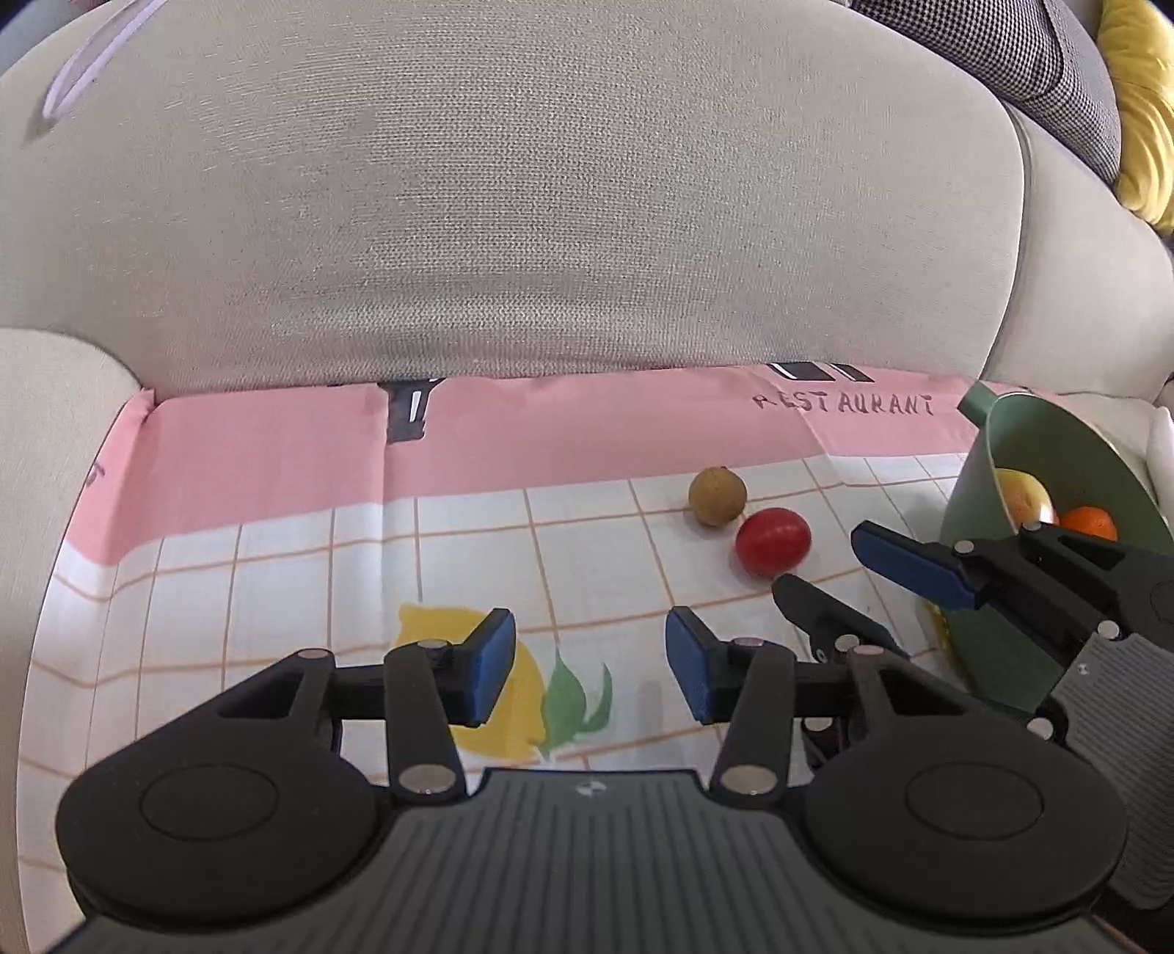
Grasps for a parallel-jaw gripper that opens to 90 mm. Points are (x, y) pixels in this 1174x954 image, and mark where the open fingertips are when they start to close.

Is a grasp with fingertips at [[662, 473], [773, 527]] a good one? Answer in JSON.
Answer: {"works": false, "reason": "blocked"}

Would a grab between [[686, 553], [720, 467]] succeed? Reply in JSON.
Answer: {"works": true}

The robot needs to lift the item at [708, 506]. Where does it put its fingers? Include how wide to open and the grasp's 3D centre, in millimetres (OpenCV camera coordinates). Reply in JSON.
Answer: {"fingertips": [[665, 528], [754, 491]], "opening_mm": 53, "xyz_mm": [54, 8, 239]}

